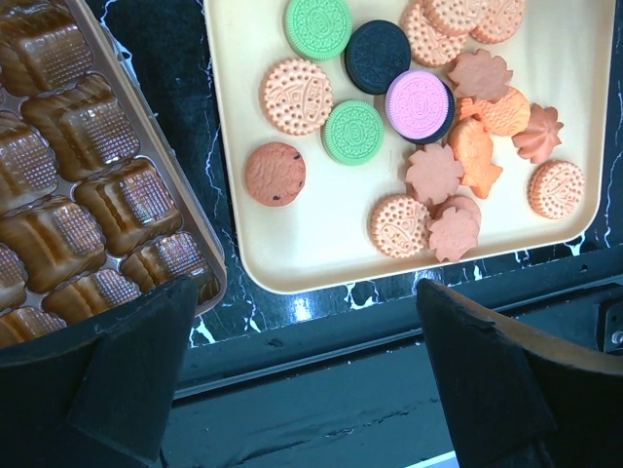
> What depth does the camera see the point at (109, 388) at?
~8.4 cm
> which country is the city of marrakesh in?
morocco
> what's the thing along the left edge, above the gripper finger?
a shiny brown moulded tray
> From the camera's viewpoint, is the gold moulded tray at (108, 206) closer in than the cream tray at (321, 229)?
Yes
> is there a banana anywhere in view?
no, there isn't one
> The point at (579, 212) vs the point at (272, 259): is the first one nearer the camera?
No
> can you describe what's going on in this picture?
a bunch of toy-like cookies in different shapes and colours are sitting on a pale tray, on a dark marbled surface. a shiny brown tray with moulded compartments is off to the left. two dark gripper fingers poke in from the bottom.
> Which one is closer up, the point at (498, 247) or the cookies at (420, 102)?
The cookies at (420, 102)
